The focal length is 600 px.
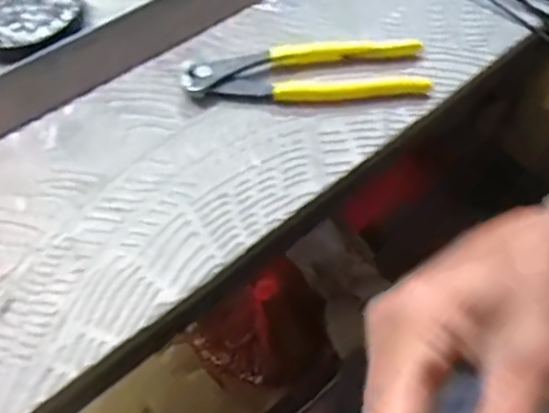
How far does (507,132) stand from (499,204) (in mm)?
123

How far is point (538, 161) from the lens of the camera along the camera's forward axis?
40.47 inches

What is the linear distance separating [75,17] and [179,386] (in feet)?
2.24

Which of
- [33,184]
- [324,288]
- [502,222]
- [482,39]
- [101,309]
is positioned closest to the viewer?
[502,222]

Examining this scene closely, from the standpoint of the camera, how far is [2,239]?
1.204 feet

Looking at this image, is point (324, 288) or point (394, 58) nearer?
point (394, 58)

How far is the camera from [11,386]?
1.040ft

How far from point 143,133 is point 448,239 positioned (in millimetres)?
853

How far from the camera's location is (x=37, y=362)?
323mm

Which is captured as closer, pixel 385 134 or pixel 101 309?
pixel 101 309

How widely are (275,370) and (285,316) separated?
0.11 m

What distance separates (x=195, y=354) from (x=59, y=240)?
26.69 inches

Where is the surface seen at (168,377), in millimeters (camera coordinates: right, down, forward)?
(-175, 282, 990)

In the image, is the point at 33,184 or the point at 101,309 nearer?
the point at 101,309

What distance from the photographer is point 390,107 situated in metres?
0.41

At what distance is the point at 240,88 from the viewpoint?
1.366 ft

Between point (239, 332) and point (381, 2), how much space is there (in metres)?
0.66

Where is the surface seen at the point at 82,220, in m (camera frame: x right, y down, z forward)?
(-0.118, 0.009, 0.371)

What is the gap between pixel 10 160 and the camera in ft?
1.31

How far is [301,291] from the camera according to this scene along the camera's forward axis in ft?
3.72

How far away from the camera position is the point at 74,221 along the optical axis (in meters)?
0.37

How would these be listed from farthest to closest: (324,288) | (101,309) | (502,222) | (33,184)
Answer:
1. (324,288)
2. (33,184)
3. (101,309)
4. (502,222)

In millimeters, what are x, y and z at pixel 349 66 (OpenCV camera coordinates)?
(52, -97, 419)
